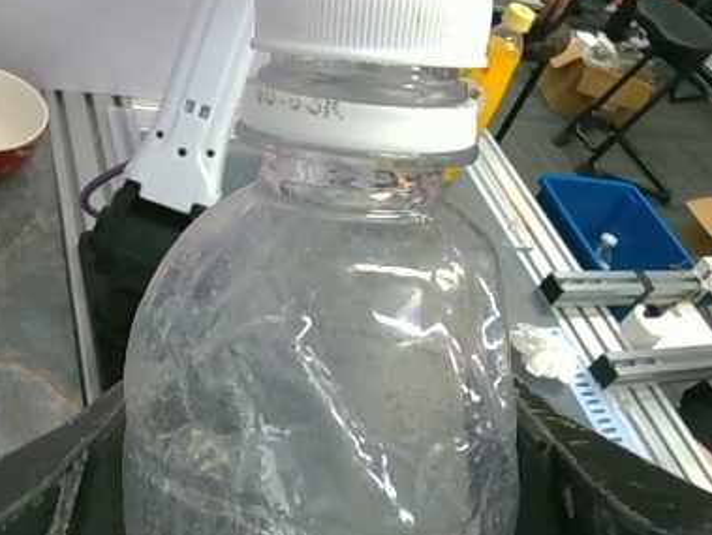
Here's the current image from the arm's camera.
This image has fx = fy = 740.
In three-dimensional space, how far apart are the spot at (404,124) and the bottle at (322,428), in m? 0.036 meters
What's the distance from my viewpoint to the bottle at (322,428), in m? 0.085 meters
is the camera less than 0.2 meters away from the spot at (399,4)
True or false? True
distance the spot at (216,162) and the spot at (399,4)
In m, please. 0.409 meters
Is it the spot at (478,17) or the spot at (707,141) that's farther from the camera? The spot at (707,141)
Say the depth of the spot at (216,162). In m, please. 0.476 meters
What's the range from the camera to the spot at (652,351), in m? 0.815 meters
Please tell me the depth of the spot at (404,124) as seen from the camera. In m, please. 0.085 meters
